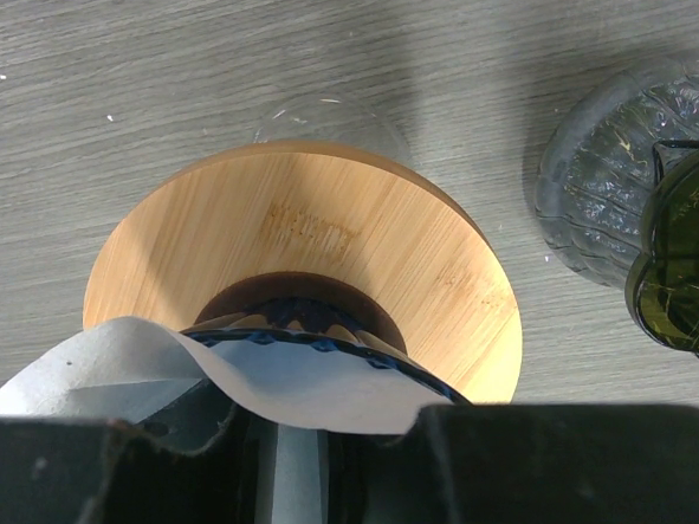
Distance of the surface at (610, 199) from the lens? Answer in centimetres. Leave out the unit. 21.6
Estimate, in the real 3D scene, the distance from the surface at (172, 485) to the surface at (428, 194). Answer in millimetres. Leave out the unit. 95
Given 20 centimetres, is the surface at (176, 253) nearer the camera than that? Yes.
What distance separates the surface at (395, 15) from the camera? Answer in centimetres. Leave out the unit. 23.2
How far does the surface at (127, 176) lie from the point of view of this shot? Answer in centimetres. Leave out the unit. 26.6
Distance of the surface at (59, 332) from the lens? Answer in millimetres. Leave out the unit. 312
